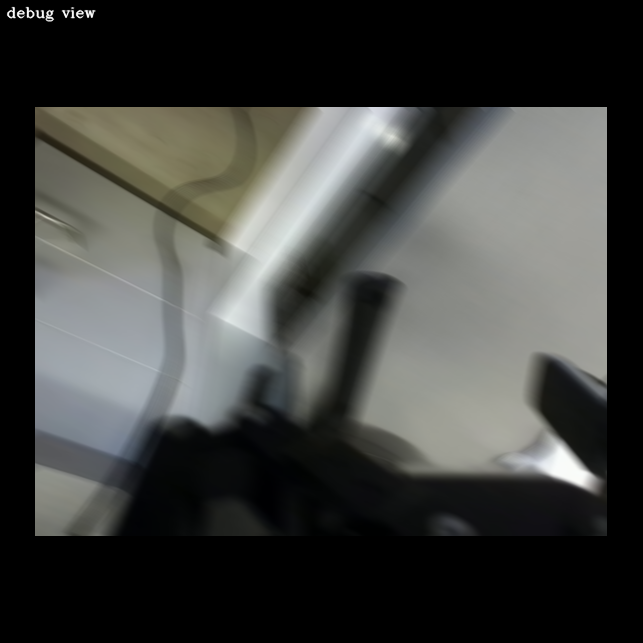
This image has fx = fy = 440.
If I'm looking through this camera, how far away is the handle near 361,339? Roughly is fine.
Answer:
Roughly 12 inches.
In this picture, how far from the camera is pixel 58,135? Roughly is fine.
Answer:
Roughly 43 inches.
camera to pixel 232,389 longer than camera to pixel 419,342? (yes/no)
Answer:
Yes.
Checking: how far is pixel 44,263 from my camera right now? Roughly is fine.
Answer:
Roughly 28 inches.
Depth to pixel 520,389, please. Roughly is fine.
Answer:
Roughly 19 inches.
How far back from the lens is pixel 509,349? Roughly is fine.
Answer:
Roughly 17 inches.
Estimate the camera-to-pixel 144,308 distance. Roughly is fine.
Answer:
Roughly 30 inches.
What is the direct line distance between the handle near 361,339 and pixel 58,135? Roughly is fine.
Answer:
Roughly 45 inches.
